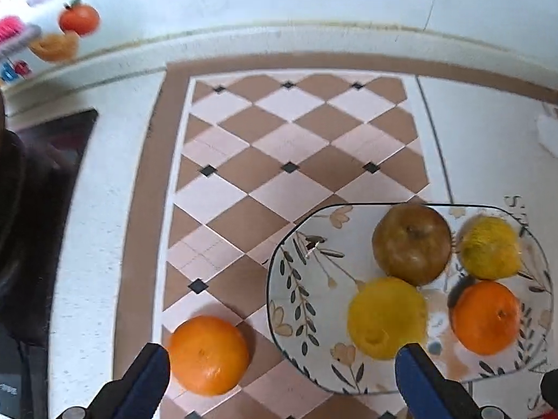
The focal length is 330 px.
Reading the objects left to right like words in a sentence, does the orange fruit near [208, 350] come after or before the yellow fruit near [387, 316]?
Before

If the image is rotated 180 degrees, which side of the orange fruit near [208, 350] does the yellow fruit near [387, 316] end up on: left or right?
Left

